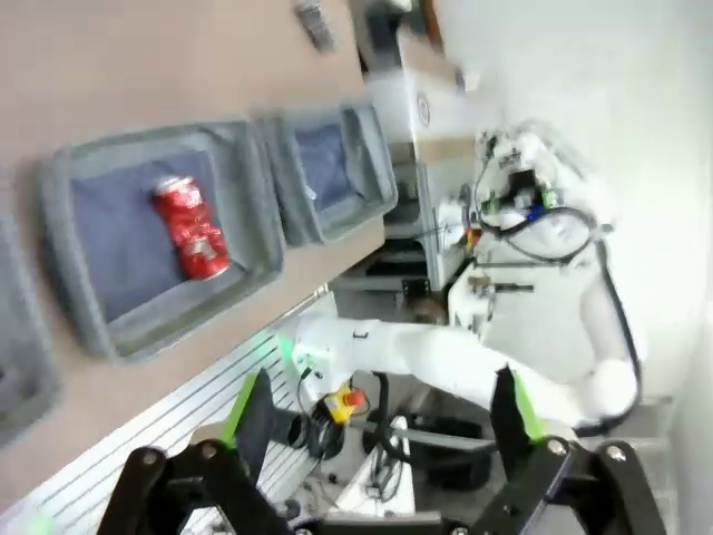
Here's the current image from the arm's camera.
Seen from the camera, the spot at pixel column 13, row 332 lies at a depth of 0.28 metres.
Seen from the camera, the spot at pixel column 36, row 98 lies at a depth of 0.29 metres.
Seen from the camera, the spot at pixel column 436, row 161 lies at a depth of 1.93 metres.
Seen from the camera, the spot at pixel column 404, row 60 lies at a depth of 1.60 metres.
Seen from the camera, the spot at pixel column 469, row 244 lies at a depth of 2.27 metres.
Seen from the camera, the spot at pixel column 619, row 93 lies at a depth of 2.49 metres.
